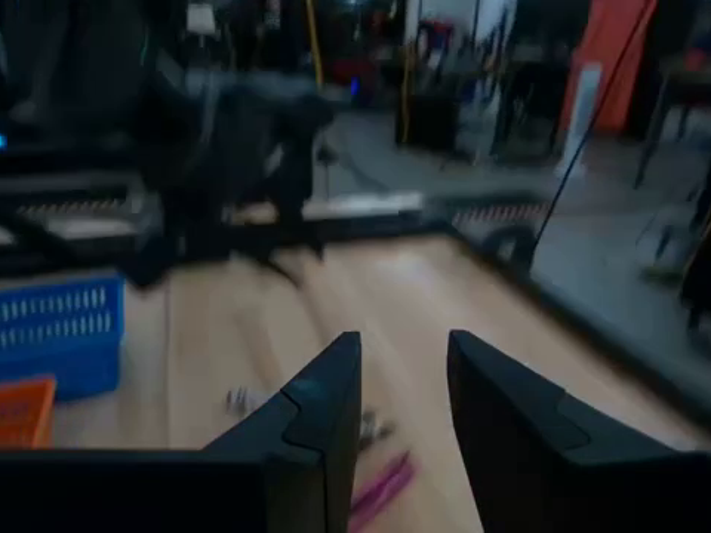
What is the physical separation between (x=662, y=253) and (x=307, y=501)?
3.27 meters

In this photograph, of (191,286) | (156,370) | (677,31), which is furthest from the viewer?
(677,31)

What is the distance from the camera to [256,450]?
58 millimetres

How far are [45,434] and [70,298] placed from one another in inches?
7.36

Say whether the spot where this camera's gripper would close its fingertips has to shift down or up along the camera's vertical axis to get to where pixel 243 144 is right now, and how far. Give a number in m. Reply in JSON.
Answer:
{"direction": "up", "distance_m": 0.094}

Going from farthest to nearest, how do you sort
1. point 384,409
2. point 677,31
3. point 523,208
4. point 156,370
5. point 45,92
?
point 677,31 > point 523,208 > point 156,370 > point 384,409 > point 45,92

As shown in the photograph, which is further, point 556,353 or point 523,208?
point 523,208

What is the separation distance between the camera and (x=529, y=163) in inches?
167.75

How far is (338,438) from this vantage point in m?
0.07

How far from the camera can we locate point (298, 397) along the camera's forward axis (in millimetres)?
72

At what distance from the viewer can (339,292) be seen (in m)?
0.55

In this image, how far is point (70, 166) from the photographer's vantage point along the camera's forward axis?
90.3 centimetres

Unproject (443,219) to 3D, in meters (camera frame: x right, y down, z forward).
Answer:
(0.133, -0.070, 0.732)

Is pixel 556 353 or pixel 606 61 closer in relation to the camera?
pixel 556 353

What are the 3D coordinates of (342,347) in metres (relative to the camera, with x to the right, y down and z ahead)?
(-0.002, 0.016, 0.094)

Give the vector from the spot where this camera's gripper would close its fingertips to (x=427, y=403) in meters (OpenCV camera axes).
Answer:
(0.048, 0.093, 0.284)

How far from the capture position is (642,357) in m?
0.43

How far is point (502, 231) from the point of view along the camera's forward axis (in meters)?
0.65

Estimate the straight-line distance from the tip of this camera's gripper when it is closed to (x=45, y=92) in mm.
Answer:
223

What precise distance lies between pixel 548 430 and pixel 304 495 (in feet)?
0.11

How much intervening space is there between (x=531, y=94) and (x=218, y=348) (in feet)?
14.25

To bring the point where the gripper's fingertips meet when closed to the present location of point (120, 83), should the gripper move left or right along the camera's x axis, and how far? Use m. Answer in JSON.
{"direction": "left", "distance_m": 0.127}

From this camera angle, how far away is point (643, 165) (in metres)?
4.12

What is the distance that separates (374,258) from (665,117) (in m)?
4.20

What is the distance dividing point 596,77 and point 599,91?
109 millimetres

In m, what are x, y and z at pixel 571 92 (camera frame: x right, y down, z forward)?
(1.819, -1.470, 4.051)

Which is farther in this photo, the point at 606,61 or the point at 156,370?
the point at 606,61
